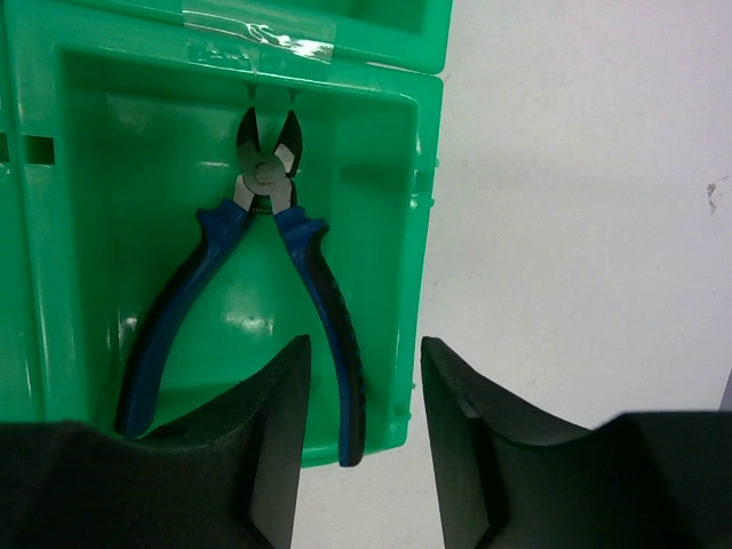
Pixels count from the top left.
Moving sideways at a steady speed, the bright green six-compartment plastic tray seen at column 120, row 119 would exit the picture slowest by heading which way, right or left? right
Because of the bright green six-compartment plastic tray seen at column 120, row 119, which side of the frame is the risky lane, right or left? left
